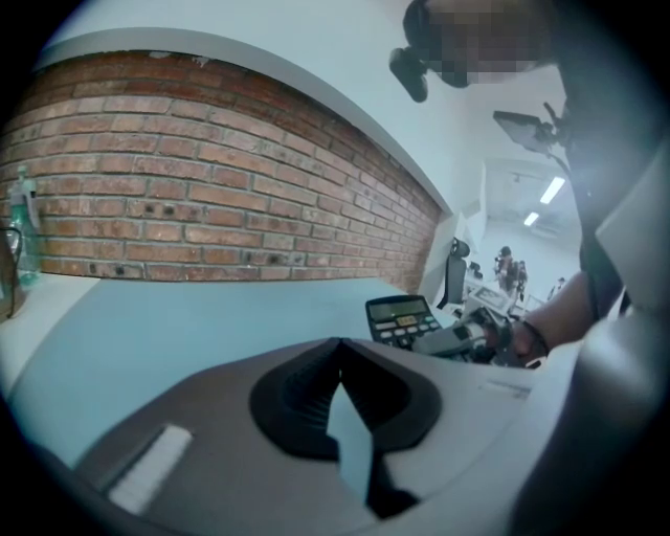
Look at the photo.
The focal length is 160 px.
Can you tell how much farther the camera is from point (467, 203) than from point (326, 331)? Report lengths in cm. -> 81.9
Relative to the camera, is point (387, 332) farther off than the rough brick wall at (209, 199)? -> No
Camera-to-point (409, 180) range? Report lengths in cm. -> 89.7
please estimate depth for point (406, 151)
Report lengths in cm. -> 59.0
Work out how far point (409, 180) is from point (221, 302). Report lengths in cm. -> 113.4
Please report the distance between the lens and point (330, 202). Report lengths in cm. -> 60.4
